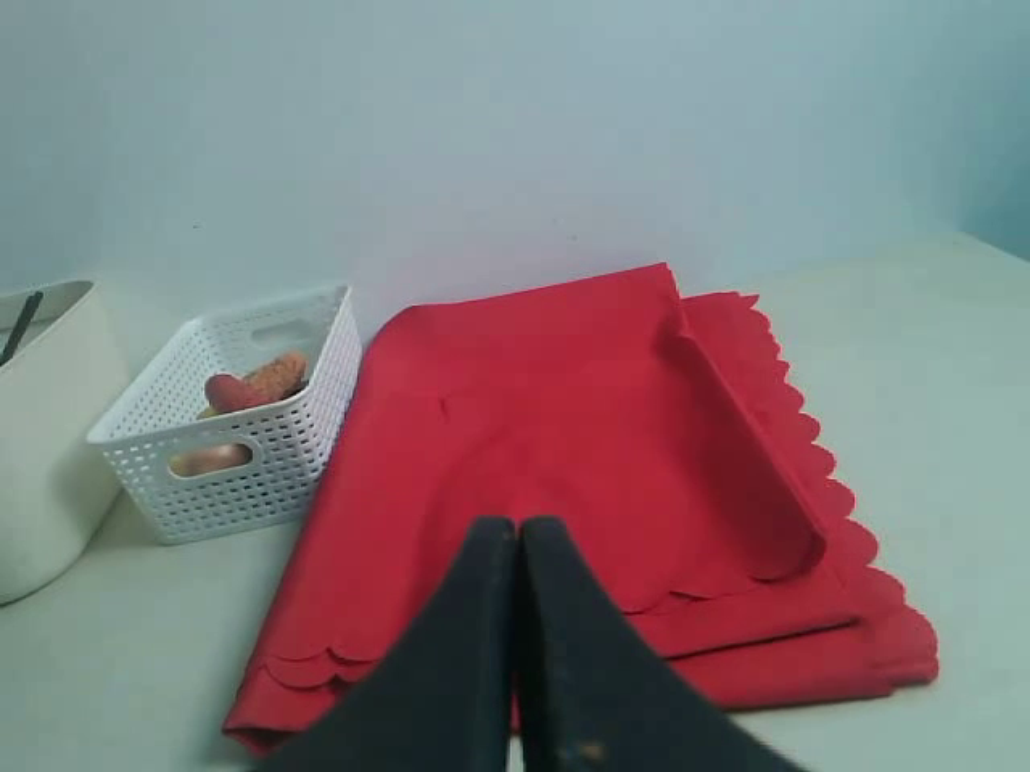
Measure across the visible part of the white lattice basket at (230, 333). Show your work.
Actual span ≈ 16.6 cm
Edges: (103, 450), (349, 394)
Span in pixels = √((349 − 103)² + (450 − 394)²) = 252 px
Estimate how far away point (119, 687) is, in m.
0.42
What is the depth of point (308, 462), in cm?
51.3
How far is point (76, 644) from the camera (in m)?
0.46
